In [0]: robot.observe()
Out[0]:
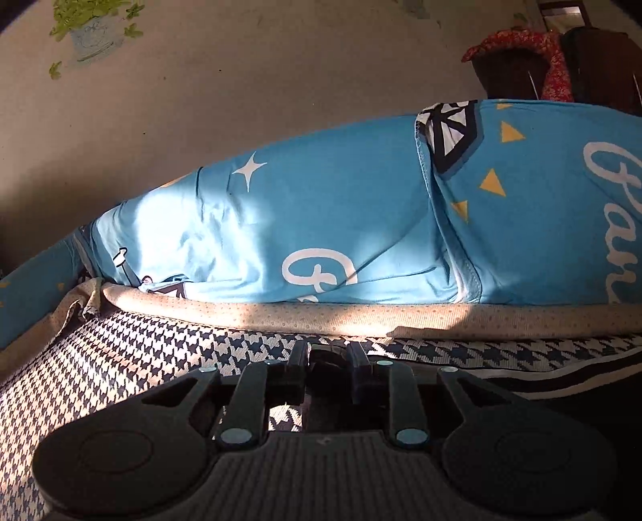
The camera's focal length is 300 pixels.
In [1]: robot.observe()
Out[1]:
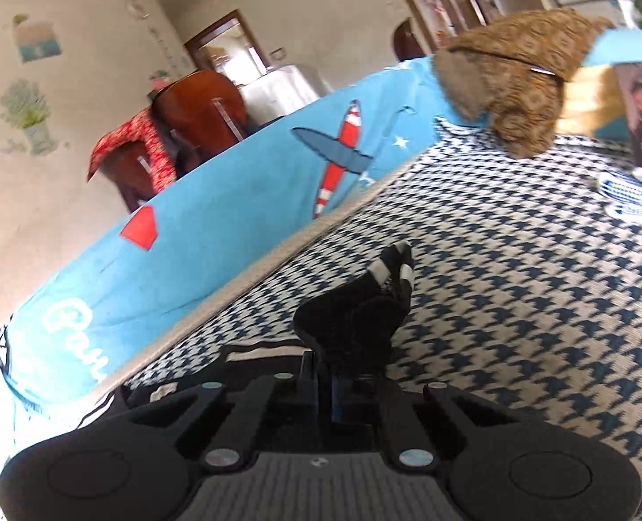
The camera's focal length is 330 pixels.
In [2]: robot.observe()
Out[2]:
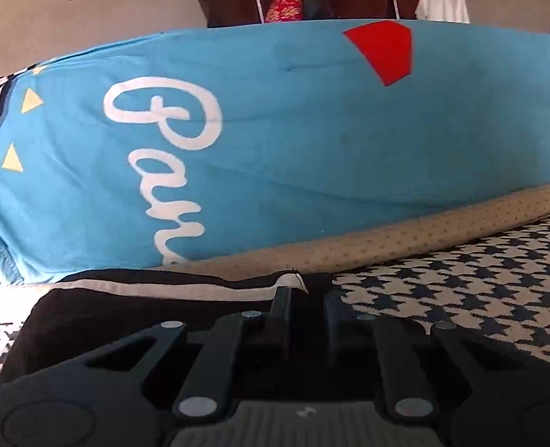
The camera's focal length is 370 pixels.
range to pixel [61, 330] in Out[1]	14.2 in
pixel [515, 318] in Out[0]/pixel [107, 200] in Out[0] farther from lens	pixel [107, 200] in Out[0]
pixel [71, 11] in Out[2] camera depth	33.3 in
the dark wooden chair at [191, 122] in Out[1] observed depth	39.8 in
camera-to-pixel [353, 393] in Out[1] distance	3.6 in
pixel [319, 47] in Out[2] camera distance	9.7 in
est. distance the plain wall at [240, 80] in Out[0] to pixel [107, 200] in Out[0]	19.9 in
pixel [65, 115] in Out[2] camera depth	8.9 in
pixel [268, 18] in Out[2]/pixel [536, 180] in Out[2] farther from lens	pixel [268, 18] in Out[2]
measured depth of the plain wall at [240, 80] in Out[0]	27.8 in
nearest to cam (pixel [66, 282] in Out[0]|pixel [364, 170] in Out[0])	pixel [364, 170] in Out[0]
